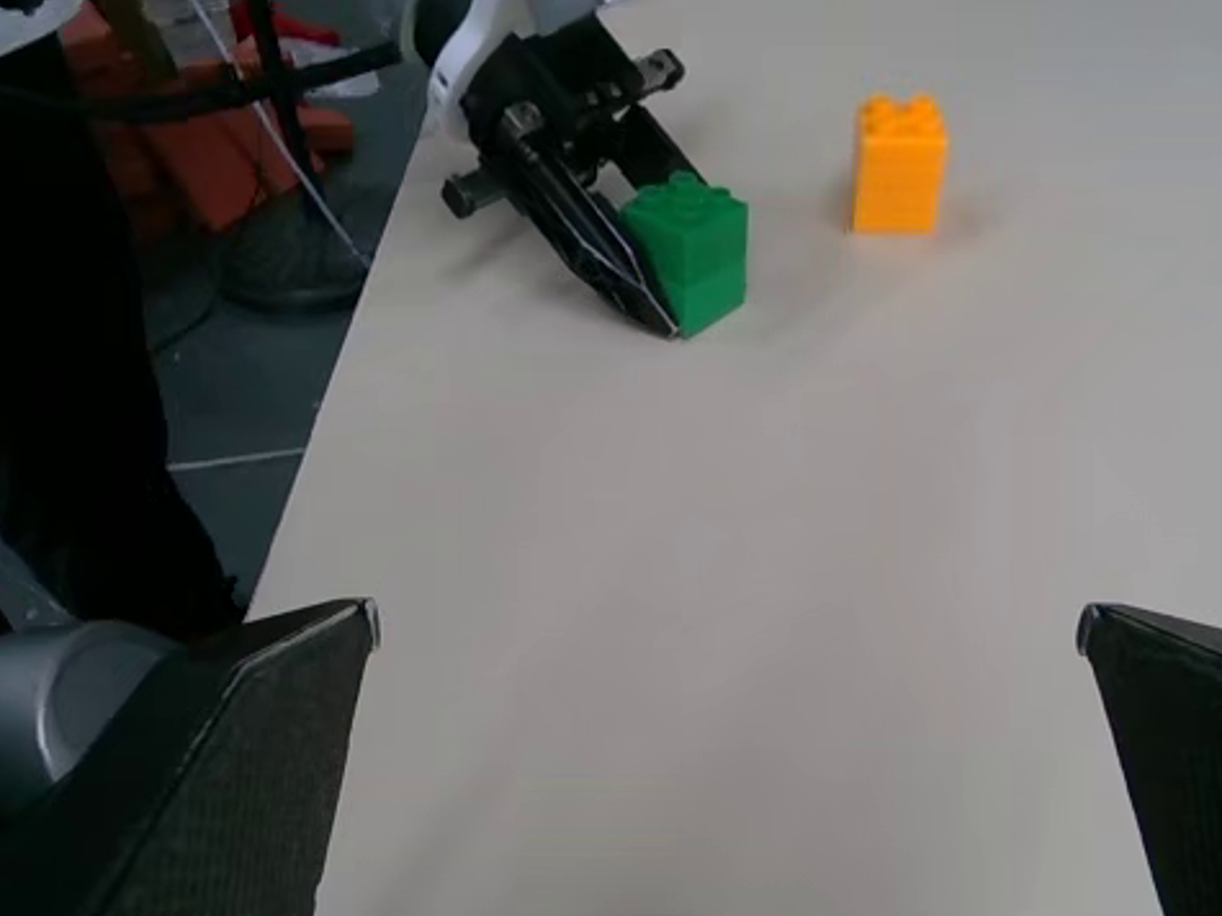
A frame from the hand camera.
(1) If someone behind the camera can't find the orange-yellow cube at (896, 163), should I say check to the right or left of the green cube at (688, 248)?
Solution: Right
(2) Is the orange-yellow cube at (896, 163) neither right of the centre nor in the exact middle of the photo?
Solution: No
